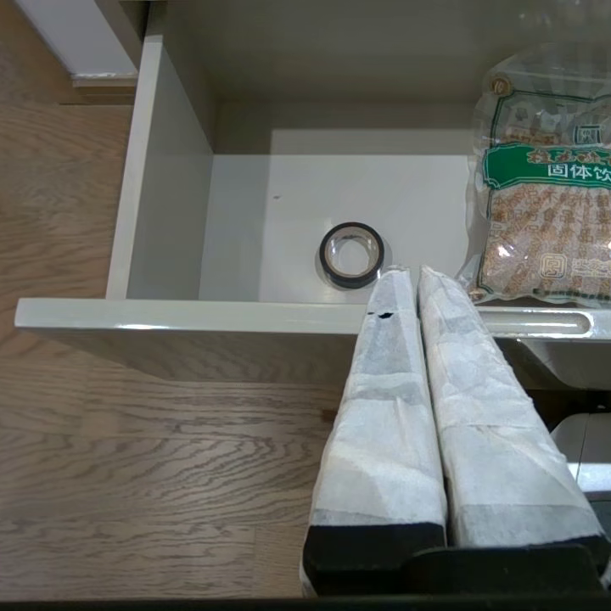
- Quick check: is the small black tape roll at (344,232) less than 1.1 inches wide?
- nope
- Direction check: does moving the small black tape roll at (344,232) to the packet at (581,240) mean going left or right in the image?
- right
